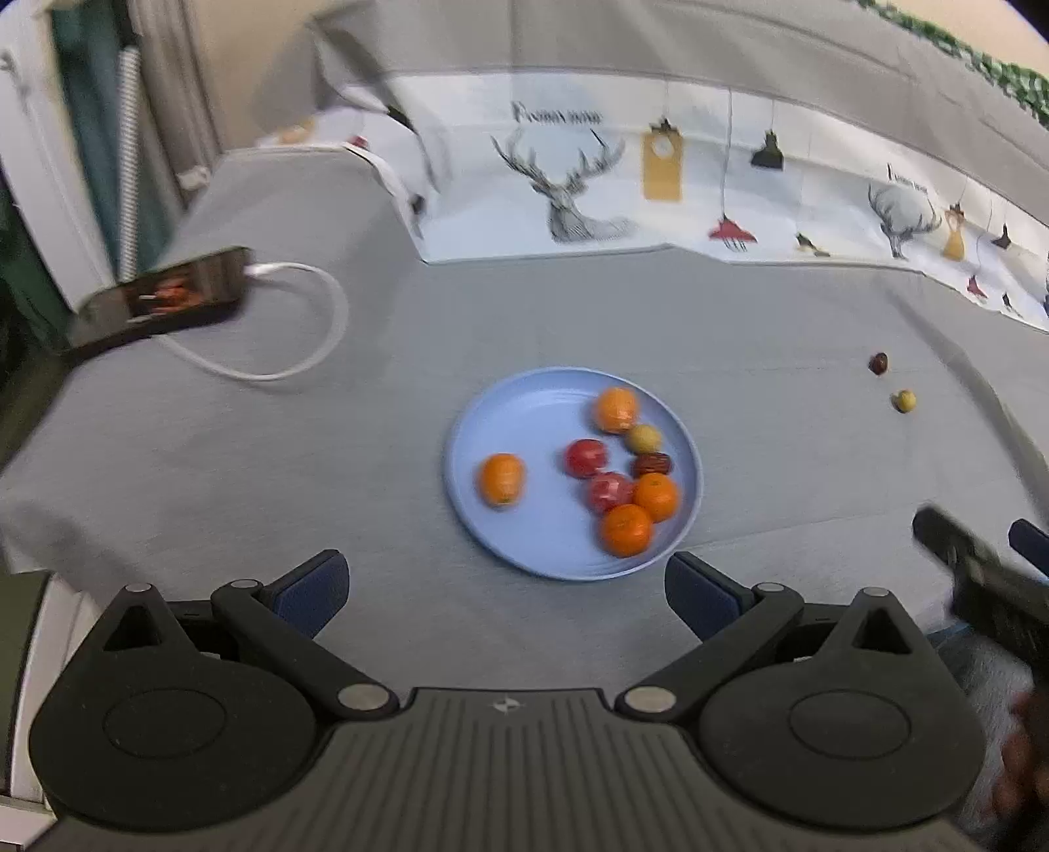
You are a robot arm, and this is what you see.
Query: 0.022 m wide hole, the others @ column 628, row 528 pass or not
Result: No.
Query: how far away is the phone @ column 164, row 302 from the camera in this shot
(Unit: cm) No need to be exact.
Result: 26 cm.
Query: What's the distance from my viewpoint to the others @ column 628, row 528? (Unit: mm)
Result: 324 mm.
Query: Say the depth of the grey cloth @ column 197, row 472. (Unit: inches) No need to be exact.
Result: 9 in.
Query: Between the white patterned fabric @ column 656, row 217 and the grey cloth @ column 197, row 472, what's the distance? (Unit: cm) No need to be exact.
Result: 64 cm.
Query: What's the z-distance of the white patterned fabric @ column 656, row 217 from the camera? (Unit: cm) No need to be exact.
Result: 62 cm.
